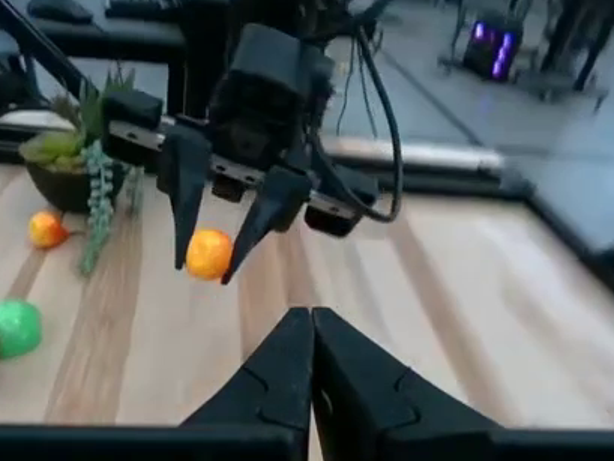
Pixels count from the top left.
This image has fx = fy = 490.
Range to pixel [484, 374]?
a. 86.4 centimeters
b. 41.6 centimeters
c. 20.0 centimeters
b

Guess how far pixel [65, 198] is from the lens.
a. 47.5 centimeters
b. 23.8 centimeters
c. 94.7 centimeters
a

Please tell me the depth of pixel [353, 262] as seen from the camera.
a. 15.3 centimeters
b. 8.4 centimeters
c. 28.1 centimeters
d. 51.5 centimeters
d

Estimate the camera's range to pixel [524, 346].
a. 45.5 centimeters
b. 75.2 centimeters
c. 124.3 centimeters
a

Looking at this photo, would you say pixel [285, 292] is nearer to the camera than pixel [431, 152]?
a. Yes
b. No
a

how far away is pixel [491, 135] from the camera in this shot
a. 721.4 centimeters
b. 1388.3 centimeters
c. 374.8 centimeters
c

